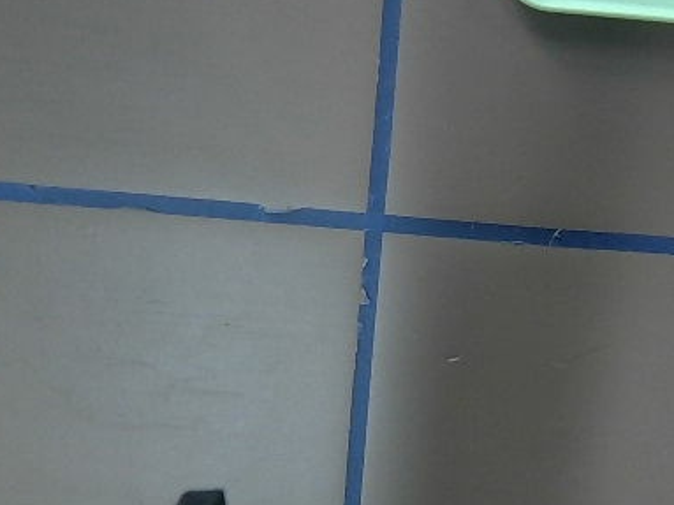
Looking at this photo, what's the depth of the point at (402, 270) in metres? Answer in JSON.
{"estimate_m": 0.453}
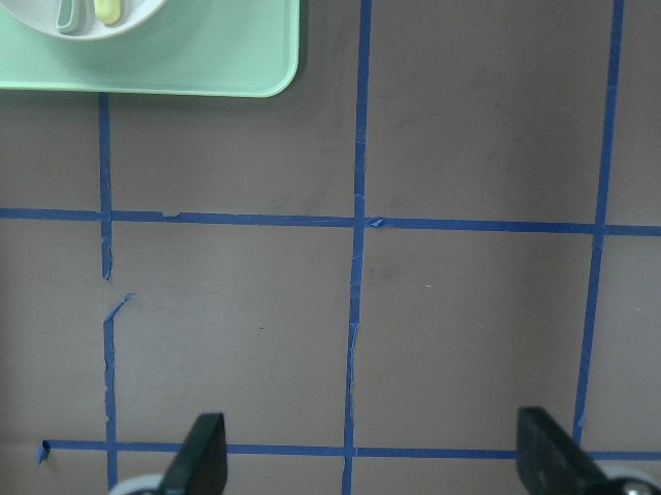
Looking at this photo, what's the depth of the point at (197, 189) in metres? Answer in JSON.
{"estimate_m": 0.459}
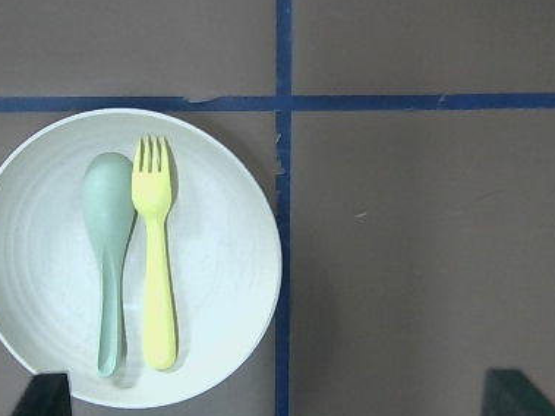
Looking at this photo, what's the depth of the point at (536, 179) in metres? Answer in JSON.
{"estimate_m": 0.454}
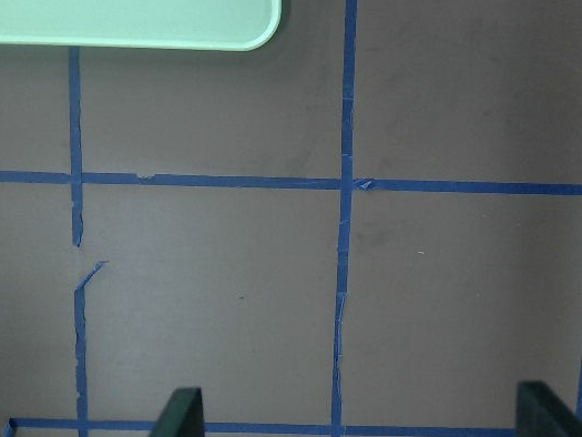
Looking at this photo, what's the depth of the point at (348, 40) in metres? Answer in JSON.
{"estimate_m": 0.447}
